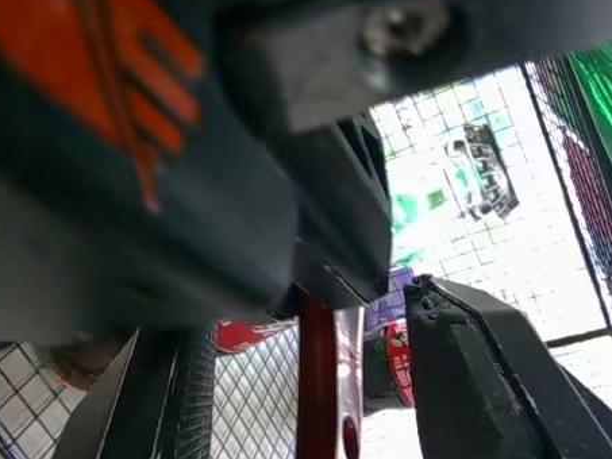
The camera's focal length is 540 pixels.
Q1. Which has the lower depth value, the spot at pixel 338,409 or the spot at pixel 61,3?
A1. Closer: the spot at pixel 61,3

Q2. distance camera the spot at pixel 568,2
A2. About 4.6 cm from the camera.

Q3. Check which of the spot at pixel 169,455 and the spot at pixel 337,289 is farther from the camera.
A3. The spot at pixel 337,289, it's more distant.

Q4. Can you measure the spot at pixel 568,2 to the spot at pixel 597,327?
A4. Straight line: 41.3 cm.

